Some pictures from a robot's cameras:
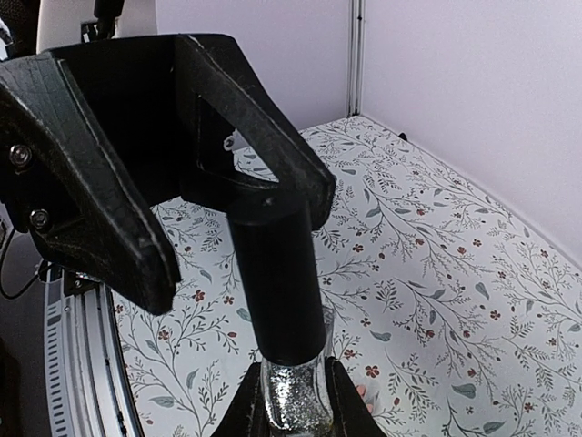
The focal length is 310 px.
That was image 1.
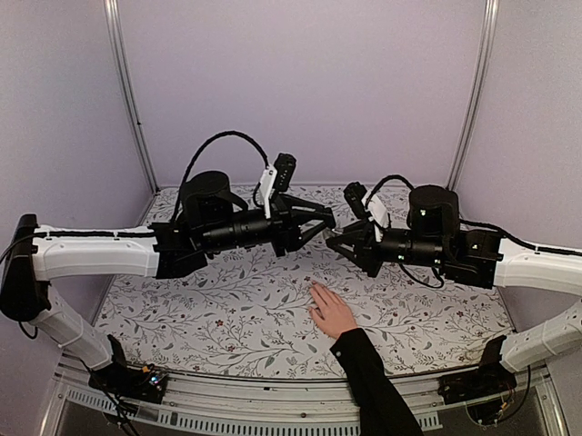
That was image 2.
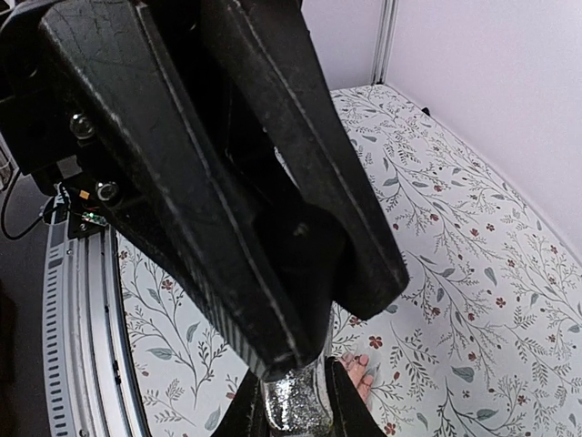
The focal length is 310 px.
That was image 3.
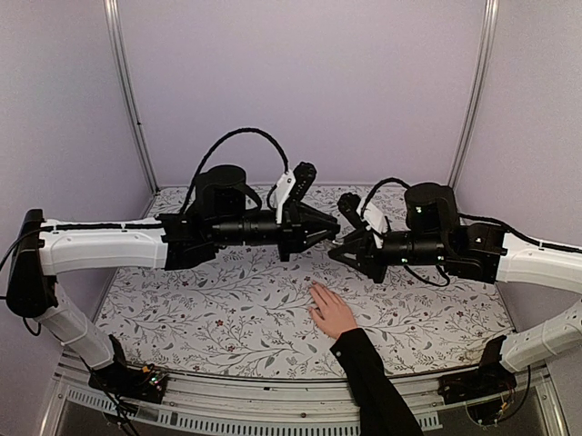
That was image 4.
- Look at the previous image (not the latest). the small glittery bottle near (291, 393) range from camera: 2.7 in
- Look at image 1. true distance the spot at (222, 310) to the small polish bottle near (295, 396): 14.1 in
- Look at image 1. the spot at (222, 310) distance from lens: 15.7 in
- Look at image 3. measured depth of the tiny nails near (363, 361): 11.5 in
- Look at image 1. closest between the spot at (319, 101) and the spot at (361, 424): The spot at (361, 424)
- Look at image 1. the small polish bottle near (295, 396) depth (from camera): 2.5 in
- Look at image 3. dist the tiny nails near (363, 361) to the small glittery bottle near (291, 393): 10.1 in
